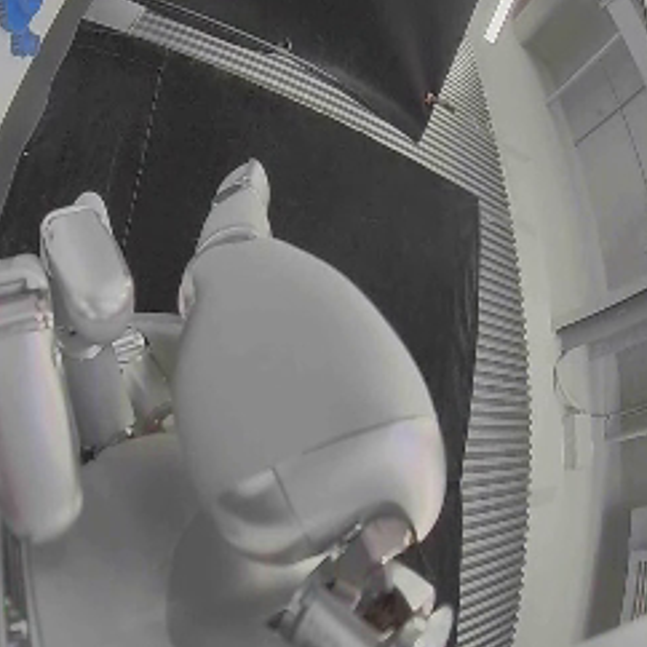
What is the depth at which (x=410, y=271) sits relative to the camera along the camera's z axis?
1.061m

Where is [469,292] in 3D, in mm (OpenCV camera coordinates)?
(479, -62, 1179)

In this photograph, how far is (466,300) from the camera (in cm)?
116.6

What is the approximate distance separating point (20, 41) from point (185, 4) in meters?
0.851

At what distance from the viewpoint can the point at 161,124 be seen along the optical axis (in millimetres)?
747

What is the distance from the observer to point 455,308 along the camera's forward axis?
1136mm

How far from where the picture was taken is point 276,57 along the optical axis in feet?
3.222

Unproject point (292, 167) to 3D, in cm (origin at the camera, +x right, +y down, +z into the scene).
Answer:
(-7.3, -32.5, 91.0)

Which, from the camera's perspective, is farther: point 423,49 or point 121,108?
point 423,49

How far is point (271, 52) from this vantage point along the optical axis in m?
0.965

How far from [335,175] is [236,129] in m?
0.293

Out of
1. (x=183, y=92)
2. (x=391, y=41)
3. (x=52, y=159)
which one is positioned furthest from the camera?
(x=391, y=41)

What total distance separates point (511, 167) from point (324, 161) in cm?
123.0

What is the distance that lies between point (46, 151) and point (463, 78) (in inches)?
75.26

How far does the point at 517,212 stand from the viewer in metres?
1.599

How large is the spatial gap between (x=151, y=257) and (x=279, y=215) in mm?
328

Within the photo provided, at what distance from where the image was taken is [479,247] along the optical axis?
1.246 metres

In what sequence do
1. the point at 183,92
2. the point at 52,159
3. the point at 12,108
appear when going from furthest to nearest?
the point at 183,92 > the point at 52,159 > the point at 12,108

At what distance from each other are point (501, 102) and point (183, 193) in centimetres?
188.3

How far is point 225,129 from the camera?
82.9cm

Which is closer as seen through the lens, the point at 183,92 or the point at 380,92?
the point at 183,92

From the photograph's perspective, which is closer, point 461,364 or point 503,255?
point 461,364

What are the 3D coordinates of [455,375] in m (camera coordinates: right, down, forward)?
(0.400, 0.134, 1.101)
